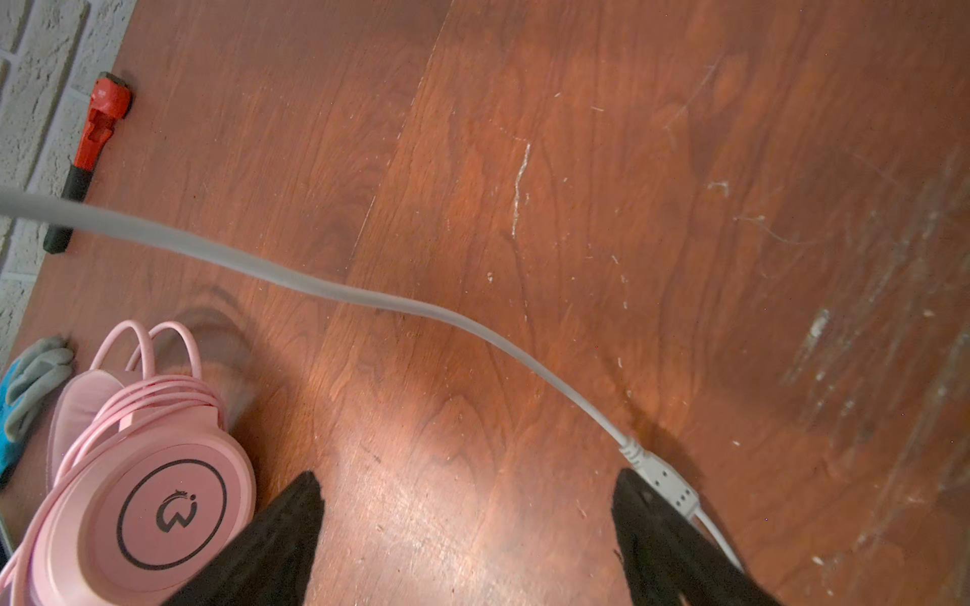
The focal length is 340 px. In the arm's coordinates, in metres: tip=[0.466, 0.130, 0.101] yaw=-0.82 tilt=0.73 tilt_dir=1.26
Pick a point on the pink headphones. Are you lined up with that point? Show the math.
Pink headphones: pixel (157, 514)
Spot straight below the gripper: (532, 425)
Offset right in the picture ≈ -0.203 m
Offset up in the picture ≈ -0.049 m
Picture right, in the arm's axes = (cos(yaw), sin(yaw)) = (cos(-0.82), sin(-0.82)) = (0.682, -0.731)
Picture up, in the arm's axes = (-sin(yaw), cos(yaw)) = (0.731, 0.682)
Move = offset right × picture right + offset up × picture up = -0.203 × (0.682, -0.731) + (-0.049) × (0.731, 0.682) = (-0.174, 0.115) m
Target = tip + move = (0.466, 0.130) + (-0.174, 0.115) = (0.292, 0.245) m
Distance to move = √((-0.174)² + 0.115²) = 0.209 m
Lined up (within 0.02 m)? 0.209 ≥ 0.02, so no
